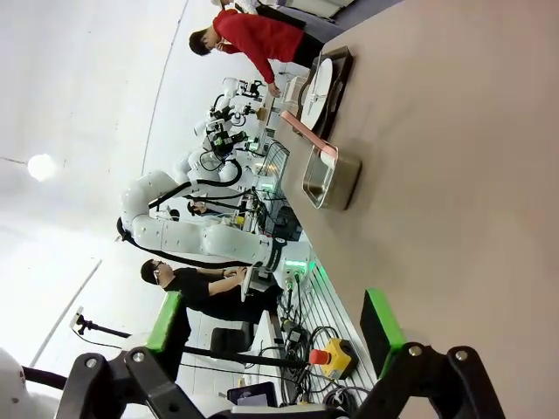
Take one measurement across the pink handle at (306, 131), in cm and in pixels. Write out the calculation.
Physical size: about 13.8 cm
Endpoints: (282, 112), (336, 156)
Size in the image = sqrt((336 - 282)^2 + (156 - 112)^2) = 70 px
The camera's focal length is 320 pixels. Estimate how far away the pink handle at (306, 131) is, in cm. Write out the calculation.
Distance = focal length * physical size / size in the image = 320 * 13.8 / 70 = 63.1 cm
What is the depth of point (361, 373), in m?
0.66
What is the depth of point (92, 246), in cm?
392.4
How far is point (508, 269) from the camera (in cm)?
23.7
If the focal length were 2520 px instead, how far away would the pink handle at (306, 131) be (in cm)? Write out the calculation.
Distance = focal length * physical size / size in the image = 2520 * 13.8 / 70 = 496.8 cm
